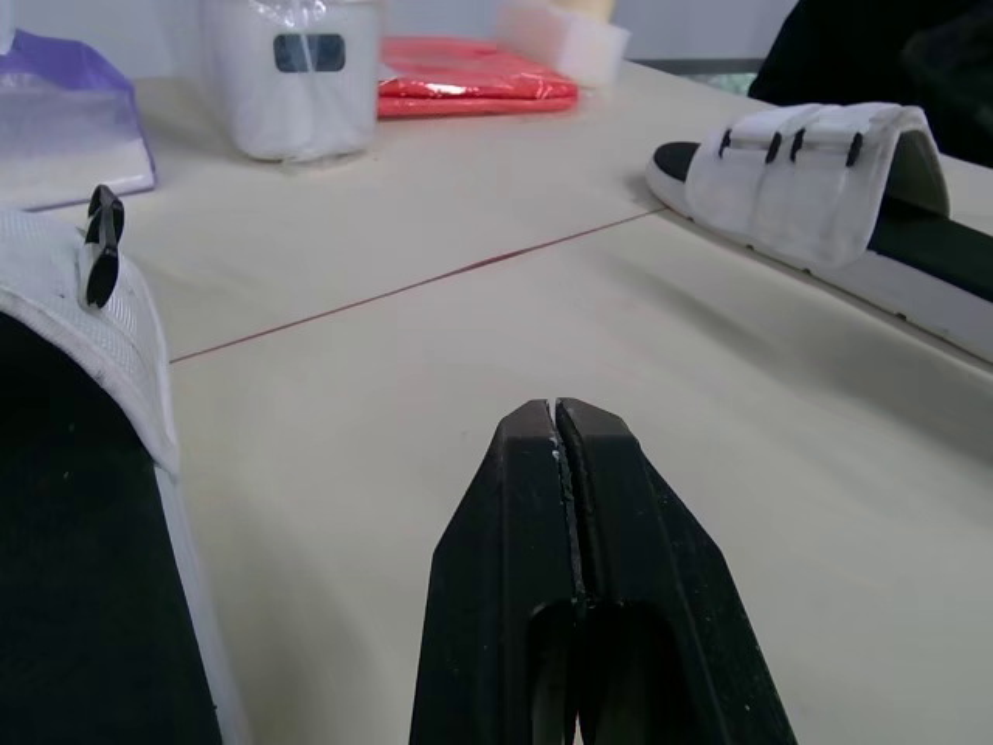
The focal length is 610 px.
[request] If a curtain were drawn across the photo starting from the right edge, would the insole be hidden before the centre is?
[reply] no
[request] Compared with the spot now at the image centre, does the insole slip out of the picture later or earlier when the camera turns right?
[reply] earlier
